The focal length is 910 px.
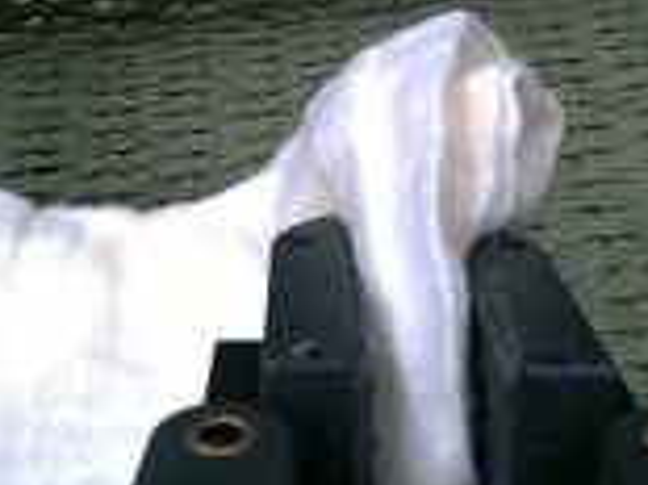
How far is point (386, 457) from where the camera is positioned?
0.081m

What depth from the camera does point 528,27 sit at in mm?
325

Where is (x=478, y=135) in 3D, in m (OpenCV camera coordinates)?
(0.015, -0.010, 0.089)

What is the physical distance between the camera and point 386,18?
1.079 ft

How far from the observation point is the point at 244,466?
2.55 inches

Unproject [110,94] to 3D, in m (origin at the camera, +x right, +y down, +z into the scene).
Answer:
(-0.074, -0.052, 0.315)

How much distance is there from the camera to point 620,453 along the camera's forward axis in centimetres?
6.6

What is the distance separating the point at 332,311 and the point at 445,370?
0.040ft

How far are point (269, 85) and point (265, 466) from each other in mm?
259

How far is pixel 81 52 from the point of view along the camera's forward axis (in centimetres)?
32.6

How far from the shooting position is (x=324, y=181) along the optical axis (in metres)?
0.093

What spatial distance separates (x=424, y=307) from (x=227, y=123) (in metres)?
0.230

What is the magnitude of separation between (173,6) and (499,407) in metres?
0.278

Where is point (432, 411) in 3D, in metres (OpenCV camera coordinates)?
(0.009, 0.015, 0.080)

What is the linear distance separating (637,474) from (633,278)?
213mm

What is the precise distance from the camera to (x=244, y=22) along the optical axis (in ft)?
1.082

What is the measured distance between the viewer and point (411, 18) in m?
0.327
